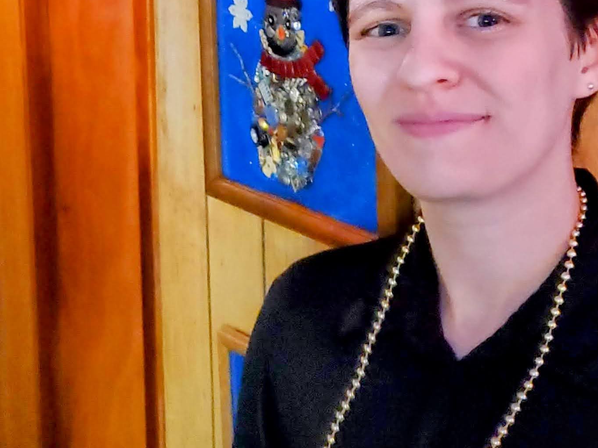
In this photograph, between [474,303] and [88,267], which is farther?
[88,267]

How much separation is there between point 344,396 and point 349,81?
368 millimetres

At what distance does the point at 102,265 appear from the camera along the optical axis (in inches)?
83.2

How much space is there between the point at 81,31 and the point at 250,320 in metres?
0.75

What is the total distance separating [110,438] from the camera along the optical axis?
2.18 meters

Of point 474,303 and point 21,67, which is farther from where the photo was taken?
point 21,67

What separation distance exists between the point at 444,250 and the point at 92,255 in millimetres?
1224

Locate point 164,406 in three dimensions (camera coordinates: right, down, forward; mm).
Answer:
(-195, 263, 1803)

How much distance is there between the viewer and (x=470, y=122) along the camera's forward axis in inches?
35.7

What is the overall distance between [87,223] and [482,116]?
1339 millimetres

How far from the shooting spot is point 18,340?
241 centimetres

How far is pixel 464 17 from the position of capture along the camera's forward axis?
92 centimetres

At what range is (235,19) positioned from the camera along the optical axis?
1448mm

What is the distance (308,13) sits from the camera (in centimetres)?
132

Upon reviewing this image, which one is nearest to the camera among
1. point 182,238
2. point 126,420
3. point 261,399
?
point 261,399

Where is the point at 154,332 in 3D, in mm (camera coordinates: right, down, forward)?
(-217, 162, 1860)

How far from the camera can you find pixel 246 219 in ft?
5.01

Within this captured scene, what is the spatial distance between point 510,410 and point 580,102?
26 cm

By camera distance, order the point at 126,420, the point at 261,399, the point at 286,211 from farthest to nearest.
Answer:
the point at 126,420, the point at 286,211, the point at 261,399

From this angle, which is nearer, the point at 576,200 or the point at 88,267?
the point at 576,200

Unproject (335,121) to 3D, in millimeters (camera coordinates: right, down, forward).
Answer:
(39, -110, 1319)

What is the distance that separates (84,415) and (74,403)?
0.05 m

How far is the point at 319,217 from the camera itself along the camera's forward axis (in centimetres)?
137
